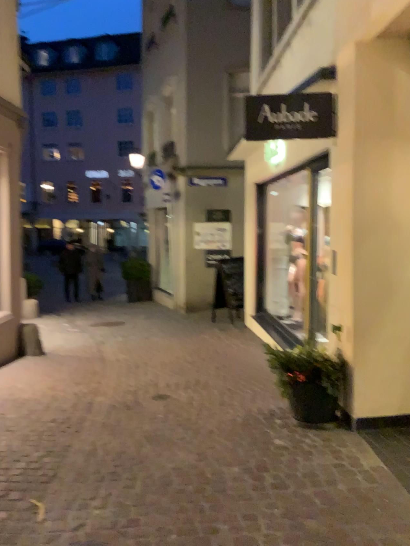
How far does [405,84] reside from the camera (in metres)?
3.79

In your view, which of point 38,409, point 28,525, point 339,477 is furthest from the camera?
point 38,409

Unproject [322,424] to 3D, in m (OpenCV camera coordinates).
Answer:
(0.91, 1.16, 4.05)

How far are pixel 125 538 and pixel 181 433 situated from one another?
1.44 meters

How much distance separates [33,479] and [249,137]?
3.10m

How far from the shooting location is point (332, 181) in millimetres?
4127

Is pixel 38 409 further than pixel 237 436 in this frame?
Yes

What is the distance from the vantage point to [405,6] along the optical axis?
9.62 ft

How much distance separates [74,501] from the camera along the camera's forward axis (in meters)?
2.88

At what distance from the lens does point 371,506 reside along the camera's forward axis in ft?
9.08

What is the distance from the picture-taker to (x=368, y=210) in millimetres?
3855

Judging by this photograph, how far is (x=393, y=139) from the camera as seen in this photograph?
12.5 feet

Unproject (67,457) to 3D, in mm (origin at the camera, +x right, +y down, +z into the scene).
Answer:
(-923, 1240, 3491)

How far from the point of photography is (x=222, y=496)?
290cm

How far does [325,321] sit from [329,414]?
853 mm

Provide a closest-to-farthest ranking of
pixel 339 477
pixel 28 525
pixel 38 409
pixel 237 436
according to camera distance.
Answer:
1. pixel 28 525
2. pixel 339 477
3. pixel 237 436
4. pixel 38 409

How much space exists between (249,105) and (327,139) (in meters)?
0.75

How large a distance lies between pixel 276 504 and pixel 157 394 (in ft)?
7.54

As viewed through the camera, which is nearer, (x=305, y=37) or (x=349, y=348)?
(x=349, y=348)

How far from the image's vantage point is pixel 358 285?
389 centimetres

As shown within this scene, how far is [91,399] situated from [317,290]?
7.60 feet

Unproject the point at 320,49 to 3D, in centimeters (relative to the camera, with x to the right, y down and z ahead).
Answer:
(98, -191, 439)

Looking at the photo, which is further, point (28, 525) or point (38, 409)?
point (38, 409)
